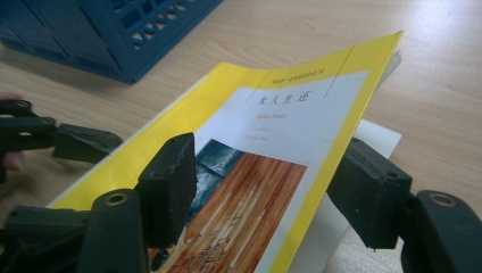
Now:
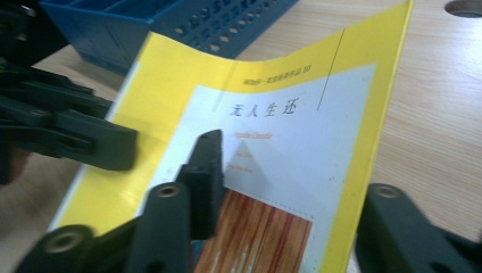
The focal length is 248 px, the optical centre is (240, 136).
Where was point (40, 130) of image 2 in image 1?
moved
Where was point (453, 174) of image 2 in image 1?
[409, 133]
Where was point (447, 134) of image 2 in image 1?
[401, 96]
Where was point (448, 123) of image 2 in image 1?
[401, 85]
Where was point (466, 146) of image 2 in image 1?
[419, 105]
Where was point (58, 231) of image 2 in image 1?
on the gripper
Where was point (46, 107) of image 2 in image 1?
out of view
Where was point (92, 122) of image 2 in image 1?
moved
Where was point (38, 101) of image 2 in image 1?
out of view
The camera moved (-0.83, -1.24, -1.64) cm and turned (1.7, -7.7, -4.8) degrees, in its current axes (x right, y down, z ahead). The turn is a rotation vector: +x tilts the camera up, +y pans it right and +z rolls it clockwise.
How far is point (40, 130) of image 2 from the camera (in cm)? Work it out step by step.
Match in image 1: it moved, so can't triangulate
Estimated depth ≈ 11.7 cm
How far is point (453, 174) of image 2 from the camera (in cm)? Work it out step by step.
Match in image 1: (409, 133)
Lens distortion: small
Without the rotation = (409, 133) rotated by (-1.7, 7.7, 4.8) degrees = (463, 158)
Disparity in y = 158 - 174 = -16 px
Pixels from centre = 158 - 136 = 22 px
Depth = (focal length * move down - pixels from centre * move ahead) / disparity = (248 * (-1.24) - 22 * (-1.64)) / (-16) = (-307.52 - (-36.08)) / (-16) = -271.44 / (-16) = 17.0 cm
